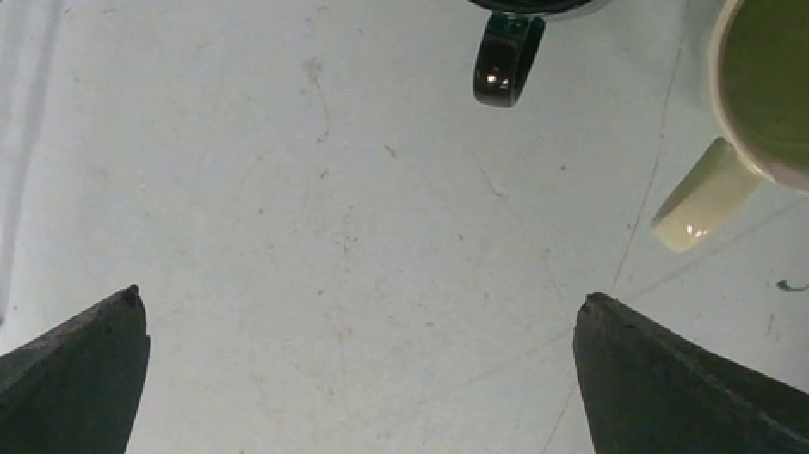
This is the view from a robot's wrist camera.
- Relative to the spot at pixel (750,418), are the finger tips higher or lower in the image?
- The finger tips are higher in the image.
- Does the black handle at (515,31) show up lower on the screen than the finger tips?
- Nope.
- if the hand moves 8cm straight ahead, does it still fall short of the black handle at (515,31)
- yep
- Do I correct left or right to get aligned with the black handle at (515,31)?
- That's right.
